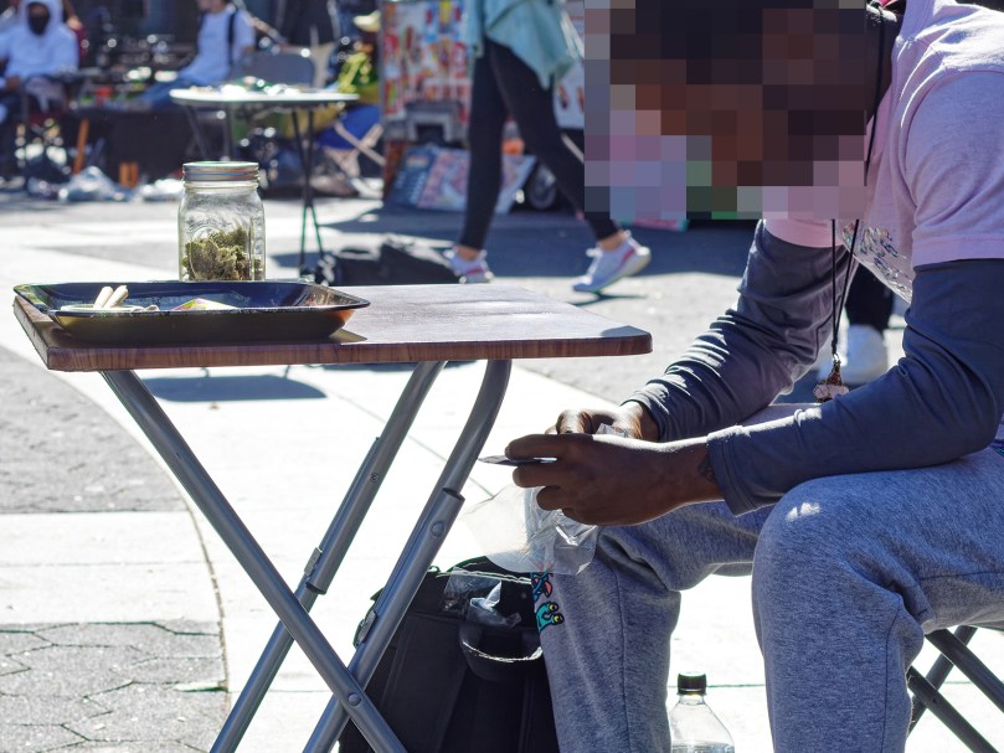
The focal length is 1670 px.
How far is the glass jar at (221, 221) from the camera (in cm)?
284.2
